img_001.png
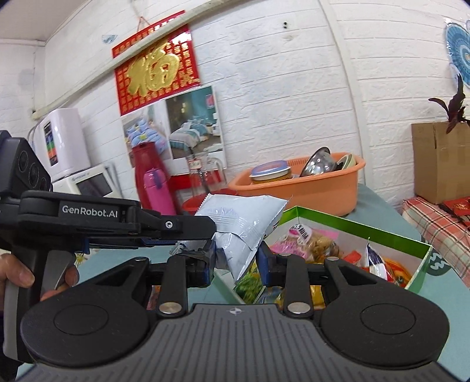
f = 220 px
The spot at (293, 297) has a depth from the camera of 6.2 centimeters.
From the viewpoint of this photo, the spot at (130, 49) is 63.1 centimeters away.
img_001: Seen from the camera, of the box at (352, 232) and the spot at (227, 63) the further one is the spot at (227, 63).
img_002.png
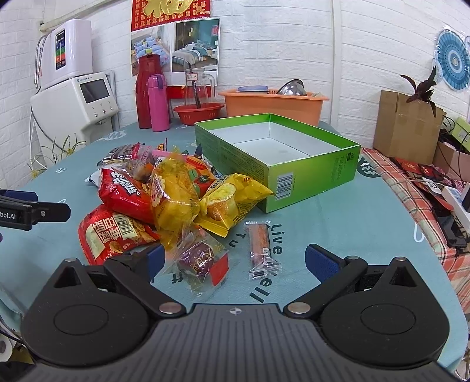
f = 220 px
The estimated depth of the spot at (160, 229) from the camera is 22.4 centimeters.
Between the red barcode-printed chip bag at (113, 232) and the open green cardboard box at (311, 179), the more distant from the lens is the open green cardboard box.
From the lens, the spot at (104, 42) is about 71.2 centimeters away.
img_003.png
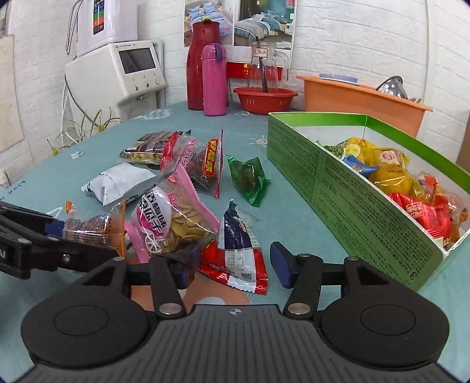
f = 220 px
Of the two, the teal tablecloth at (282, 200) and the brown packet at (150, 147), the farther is the brown packet.
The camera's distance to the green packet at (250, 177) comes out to 23.3 centimeters.
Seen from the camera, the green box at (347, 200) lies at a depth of 16.2 centimeters.
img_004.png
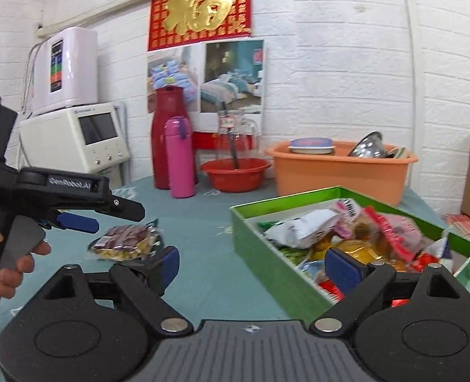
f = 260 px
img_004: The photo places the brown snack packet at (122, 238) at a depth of 37.8 centimeters.
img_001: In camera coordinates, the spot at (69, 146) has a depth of 66.6 centimeters.
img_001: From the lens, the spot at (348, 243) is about 31.1 centimeters away.
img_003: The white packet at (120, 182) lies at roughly 21.2 centimeters from the camera.
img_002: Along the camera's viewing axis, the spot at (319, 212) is 28.1 centimeters out.
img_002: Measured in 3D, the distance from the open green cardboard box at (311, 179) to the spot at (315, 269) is 20.8 centimeters.
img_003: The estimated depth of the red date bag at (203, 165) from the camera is 23.2 centimeters.
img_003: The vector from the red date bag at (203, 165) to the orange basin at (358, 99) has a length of 33.7 centimeters.
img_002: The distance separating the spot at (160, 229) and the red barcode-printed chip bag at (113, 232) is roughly 5.4 centimeters.
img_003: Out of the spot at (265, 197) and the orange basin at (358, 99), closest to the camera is the spot at (265, 197).
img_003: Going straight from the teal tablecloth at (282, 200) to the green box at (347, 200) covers 8.4 centimeters.
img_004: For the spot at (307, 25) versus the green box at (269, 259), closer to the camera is the green box at (269, 259).
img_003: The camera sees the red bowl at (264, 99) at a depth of 52.5 centimeters.
